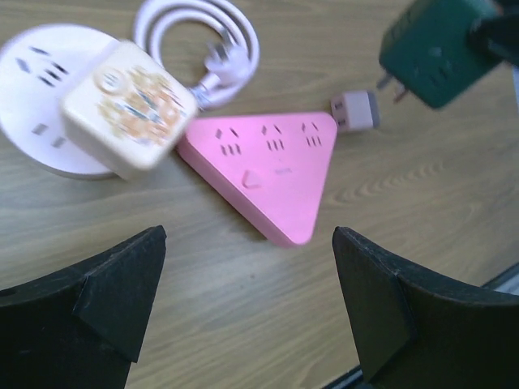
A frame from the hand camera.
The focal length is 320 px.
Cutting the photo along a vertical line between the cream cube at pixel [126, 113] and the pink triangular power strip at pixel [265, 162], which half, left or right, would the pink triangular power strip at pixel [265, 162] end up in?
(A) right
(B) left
A
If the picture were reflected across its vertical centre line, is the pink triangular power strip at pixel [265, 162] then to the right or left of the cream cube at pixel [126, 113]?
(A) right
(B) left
B
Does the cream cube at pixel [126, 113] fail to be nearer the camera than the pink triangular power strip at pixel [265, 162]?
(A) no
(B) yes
A
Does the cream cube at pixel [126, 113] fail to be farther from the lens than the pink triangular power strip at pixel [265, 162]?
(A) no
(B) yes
B
